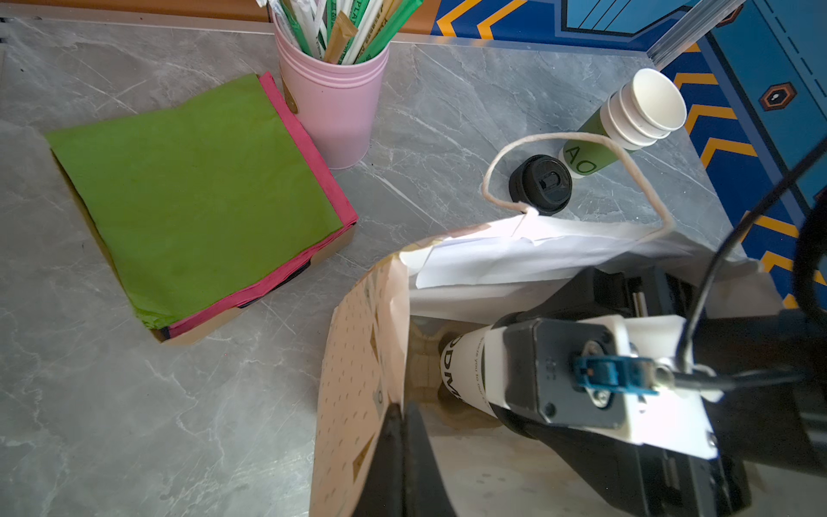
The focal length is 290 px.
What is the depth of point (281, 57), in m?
0.268
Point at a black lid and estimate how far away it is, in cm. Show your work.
Pixel: (541, 178)
Endpoints: (515, 170), (570, 196)
Span in the image = √((570 - 515)² + (196 - 170)²) = 61 px
Real span ≈ 8.9 cm
Distance = focal length × real span / span in the image = 290 × 8.9 / 61 = 42.3 cm
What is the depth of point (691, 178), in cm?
58.4
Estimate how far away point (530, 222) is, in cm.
13.5
